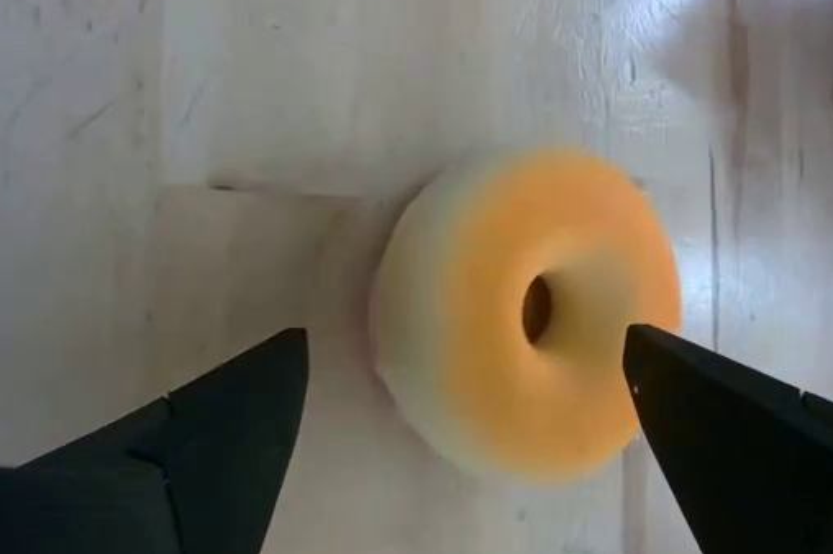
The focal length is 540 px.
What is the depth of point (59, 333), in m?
0.102
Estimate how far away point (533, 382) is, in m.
0.120
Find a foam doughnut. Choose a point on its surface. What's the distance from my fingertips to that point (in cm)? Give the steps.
Where the fingertips would meet: at (483, 358), depth: about 10.9 cm
Foam doughnut: at (525, 267), depth: about 12.1 cm
Ahead = object depth - fingertip depth = 12.1 - 10.9 = 1.2 cm
Right of the fingertips: about 1.1 cm
Down from the fingertips: about -1.8 cm
Straight-line distance = sqrt(ahead^2 + right^2 + down^2) = sqrt(1.2^2 + 1.1^2 + (-1.8)^2) = 2.4 cm
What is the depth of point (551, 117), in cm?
15.7
